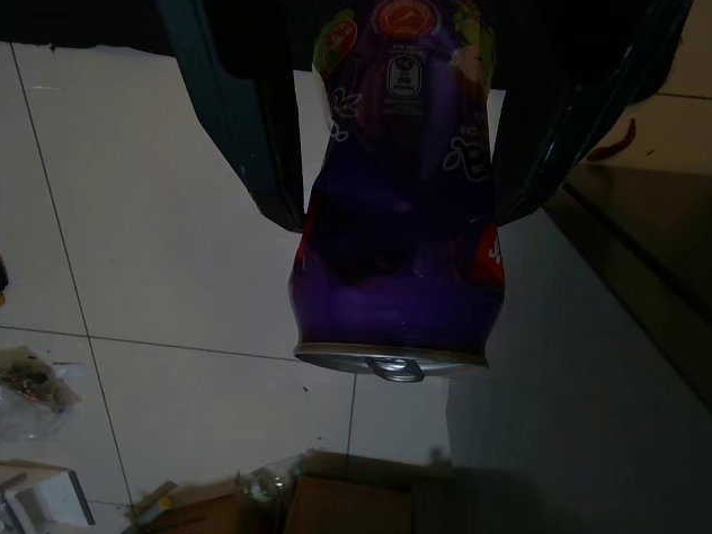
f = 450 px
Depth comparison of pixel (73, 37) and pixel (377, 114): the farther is pixel (73, 37).
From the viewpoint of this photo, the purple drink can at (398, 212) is 9.6 centimetres away.
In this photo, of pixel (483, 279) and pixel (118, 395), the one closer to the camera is pixel (483, 279).
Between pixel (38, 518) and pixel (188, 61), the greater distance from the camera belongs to pixel (38, 518).
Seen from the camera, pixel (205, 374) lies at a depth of 82.1 centimetres.
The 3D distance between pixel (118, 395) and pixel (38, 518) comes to 40.6 centimetres.
